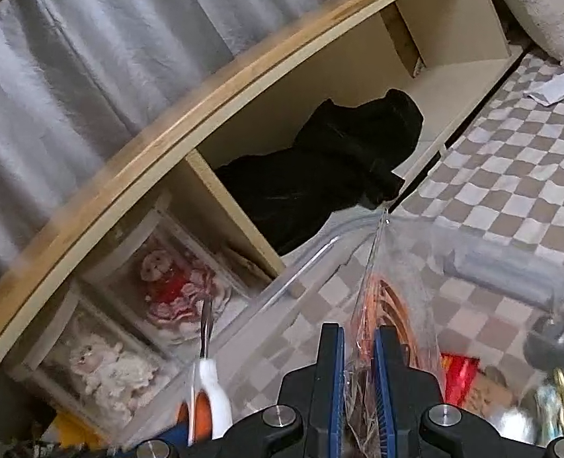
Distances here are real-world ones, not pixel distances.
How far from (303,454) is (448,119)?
73.3 cm

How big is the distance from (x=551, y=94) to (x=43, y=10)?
93.1cm

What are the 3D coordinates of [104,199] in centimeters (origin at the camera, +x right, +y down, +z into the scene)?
(-18.5, -3.0, 39.5)

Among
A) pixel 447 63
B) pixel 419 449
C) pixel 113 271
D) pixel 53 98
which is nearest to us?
pixel 419 449

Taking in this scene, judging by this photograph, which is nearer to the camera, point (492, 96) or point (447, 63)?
point (492, 96)

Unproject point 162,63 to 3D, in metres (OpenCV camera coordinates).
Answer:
(-0.230, -0.299, 0.685)

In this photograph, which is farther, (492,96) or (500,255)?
(492,96)

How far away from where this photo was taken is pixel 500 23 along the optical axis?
0.701 metres

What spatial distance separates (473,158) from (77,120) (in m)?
0.677

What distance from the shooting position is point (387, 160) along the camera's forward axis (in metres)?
0.648

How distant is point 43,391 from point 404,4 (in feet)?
3.411

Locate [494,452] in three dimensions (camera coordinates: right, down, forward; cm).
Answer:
(3.8, 4.2, 6.0)

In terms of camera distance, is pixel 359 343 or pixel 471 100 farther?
pixel 471 100

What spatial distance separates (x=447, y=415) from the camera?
0.239ft

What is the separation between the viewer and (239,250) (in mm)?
570

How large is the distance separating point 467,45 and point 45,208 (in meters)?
0.930

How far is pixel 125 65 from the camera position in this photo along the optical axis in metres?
0.651

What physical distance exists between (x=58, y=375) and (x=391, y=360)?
1.727 ft

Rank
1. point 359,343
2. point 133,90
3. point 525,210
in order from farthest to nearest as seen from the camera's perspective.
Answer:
1. point 133,90
2. point 525,210
3. point 359,343

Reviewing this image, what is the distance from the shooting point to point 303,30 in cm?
47.8

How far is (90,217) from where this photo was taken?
390mm

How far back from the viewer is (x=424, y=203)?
58.8 centimetres

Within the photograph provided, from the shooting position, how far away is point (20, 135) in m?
0.579
